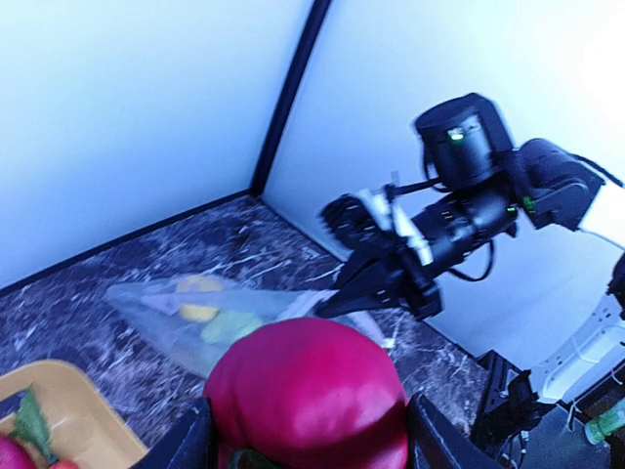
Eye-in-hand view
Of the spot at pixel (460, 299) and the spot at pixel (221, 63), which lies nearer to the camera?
the spot at pixel (221, 63)
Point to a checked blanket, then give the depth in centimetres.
not in frame
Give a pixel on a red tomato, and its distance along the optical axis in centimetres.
(308, 392), 8 cm
